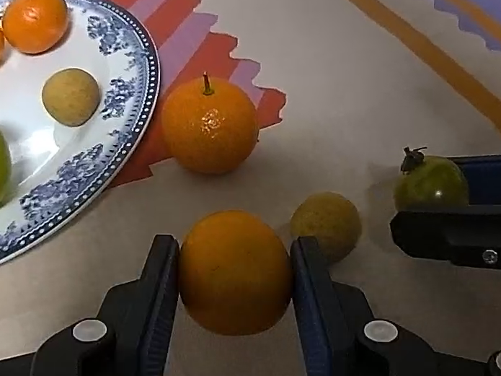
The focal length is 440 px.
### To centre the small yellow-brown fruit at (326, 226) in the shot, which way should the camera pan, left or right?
right

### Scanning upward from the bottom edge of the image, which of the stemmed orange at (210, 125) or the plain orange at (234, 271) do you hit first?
the plain orange

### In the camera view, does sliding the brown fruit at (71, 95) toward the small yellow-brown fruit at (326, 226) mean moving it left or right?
right

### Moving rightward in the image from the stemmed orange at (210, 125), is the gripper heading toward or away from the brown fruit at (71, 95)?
away from

